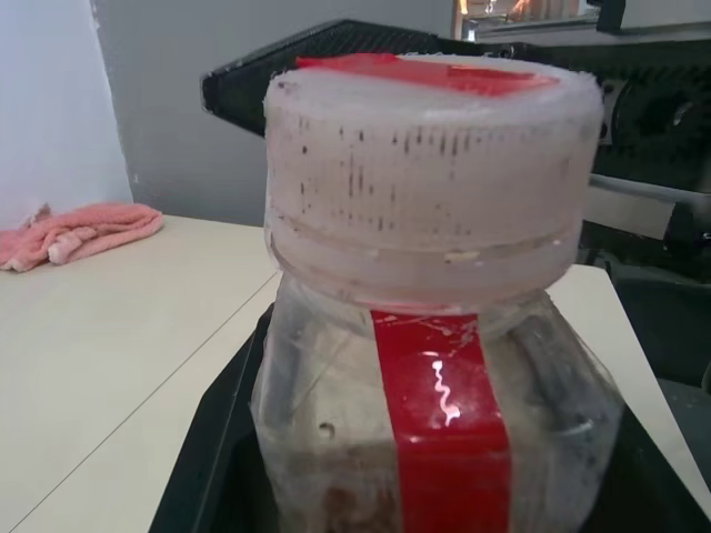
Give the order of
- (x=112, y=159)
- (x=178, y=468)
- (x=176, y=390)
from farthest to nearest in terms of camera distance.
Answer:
(x=112, y=159) → (x=176, y=390) → (x=178, y=468)

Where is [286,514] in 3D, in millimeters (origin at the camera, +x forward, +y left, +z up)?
(61, 10, -35)

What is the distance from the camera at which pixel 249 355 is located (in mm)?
69

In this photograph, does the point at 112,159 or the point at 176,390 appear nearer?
the point at 176,390

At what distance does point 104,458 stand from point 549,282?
0.31 m

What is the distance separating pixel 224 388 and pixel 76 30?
81.7 cm

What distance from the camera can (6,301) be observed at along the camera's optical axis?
463mm

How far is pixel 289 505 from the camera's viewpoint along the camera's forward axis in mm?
60

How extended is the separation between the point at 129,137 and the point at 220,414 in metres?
0.81

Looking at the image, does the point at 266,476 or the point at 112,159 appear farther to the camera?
the point at 112,159

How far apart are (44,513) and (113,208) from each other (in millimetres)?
473

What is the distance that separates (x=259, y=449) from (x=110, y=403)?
31.9 cm

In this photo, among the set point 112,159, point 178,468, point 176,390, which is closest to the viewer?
point 178,468

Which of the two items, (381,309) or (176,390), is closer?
(381,309)

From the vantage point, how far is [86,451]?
281mm

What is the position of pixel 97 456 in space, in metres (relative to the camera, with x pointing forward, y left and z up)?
(0.277, 0.166, -0.121)

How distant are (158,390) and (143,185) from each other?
546mm

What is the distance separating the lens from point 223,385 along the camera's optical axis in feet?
0.22

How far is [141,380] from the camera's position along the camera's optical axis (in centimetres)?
34.4

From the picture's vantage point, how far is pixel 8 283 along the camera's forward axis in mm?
499

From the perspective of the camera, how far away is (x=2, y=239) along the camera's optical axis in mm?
540

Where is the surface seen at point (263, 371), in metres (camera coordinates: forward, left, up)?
(0.065, 0.014, -0.015)

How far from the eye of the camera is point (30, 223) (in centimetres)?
60.0
